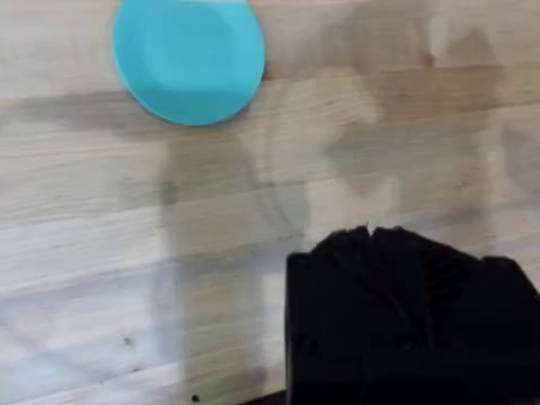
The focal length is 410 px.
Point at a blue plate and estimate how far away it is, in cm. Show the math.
Location: (188, 46)
Opposite edges: (116, 63), (263, 63)
Size in the image = 263 - 116 = 147 px
True size ≈ 11.2 cm
Depth = focal length × true size / size in the image = 410 × 11.2 / 147 = 31.2 cm
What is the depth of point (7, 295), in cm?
30.5
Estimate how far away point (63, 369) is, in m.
0.326
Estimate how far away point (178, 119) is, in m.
0.319
